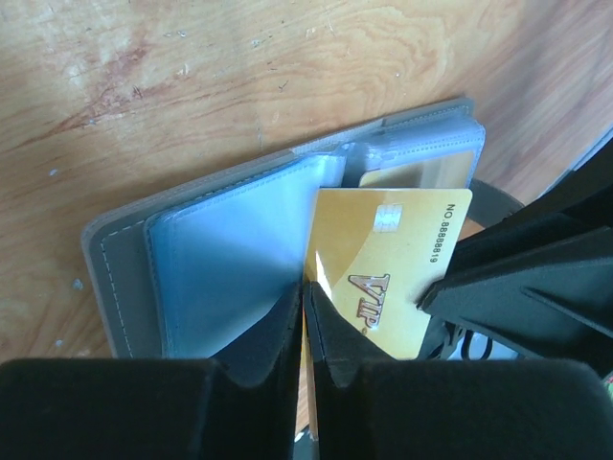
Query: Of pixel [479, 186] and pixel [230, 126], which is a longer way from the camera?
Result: Pixel [479, 186]
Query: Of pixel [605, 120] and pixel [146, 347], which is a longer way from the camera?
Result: Pixel [605, 120]
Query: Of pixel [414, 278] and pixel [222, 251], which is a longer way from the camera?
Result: Pixel [414, 278]
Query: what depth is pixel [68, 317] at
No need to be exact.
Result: 10 centimeters
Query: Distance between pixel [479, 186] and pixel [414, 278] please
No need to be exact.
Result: 9 centimeters
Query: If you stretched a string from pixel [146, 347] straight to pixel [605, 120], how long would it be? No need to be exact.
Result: 44 centimeters
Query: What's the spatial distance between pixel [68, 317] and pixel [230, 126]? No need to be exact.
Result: 6 centimeters
